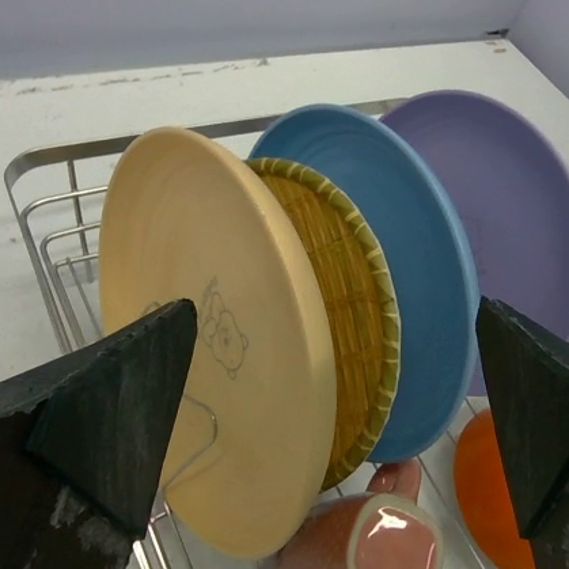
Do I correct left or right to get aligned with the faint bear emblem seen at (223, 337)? Left
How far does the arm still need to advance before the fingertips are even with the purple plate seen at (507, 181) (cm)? 16.3 centimeters
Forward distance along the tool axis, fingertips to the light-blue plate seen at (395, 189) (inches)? 4.6 inches
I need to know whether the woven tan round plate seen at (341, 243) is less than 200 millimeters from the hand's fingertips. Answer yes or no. Yes
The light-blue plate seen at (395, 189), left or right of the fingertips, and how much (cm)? 2.7 centimeters to the right
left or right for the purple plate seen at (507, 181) Right
